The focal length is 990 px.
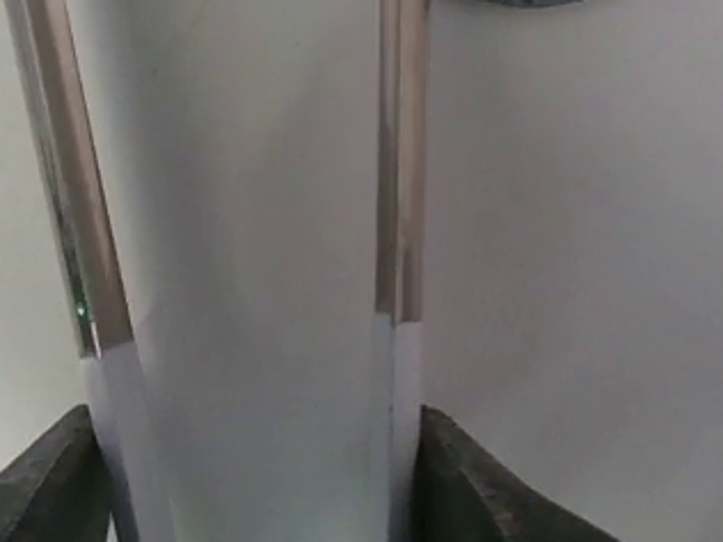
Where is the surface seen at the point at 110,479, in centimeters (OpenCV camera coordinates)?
(-3.6, 3.0, 13.6)

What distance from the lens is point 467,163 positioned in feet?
0.50

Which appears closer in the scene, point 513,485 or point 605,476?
point 513,485

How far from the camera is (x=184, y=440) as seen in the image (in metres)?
0.15

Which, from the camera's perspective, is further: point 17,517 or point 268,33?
point 268,33

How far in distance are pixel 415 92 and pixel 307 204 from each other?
24 mm

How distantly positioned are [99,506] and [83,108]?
0.06m

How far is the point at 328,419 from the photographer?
5.96 inches

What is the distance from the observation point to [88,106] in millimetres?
148

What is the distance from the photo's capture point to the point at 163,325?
0.15 m

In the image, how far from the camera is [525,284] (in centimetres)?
15.4

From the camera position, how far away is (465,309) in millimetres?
153

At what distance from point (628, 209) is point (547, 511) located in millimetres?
66

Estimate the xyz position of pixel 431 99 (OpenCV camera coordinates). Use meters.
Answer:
(0.010, -0.026, 0.153)

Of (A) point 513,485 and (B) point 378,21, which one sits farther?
(B) point 378,21

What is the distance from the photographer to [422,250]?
0.15 metres

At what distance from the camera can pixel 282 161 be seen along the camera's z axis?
15.1 cm

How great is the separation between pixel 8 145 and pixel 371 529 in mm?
81

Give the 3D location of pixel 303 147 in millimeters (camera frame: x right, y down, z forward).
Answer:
(-9, -19, 151)

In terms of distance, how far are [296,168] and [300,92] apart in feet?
0.04

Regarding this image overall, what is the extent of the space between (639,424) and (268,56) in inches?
3.16
